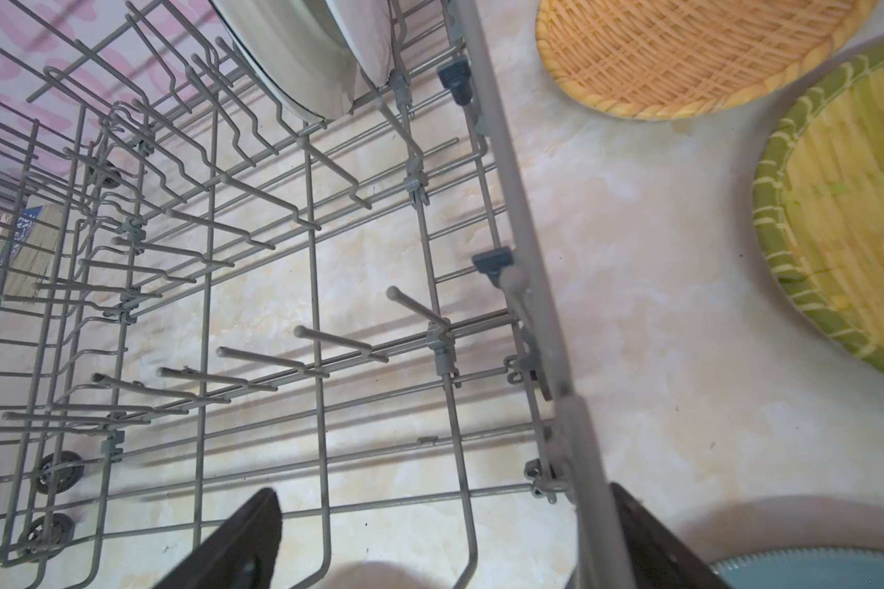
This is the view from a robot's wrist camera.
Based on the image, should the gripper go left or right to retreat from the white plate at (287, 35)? right
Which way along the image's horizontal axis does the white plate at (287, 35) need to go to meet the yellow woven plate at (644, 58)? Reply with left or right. right
